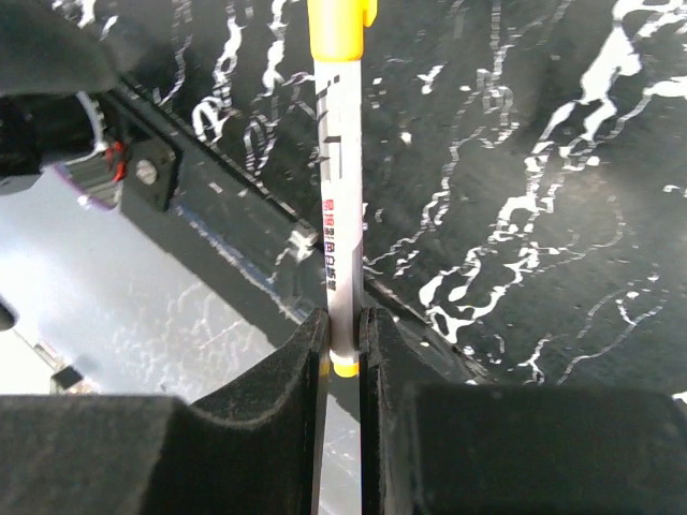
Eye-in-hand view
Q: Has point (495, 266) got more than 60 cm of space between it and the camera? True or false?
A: False
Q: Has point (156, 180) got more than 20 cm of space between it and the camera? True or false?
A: True
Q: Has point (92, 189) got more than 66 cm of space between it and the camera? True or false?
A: False
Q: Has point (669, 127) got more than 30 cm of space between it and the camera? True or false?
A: False
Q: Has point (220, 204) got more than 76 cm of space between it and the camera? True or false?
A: False
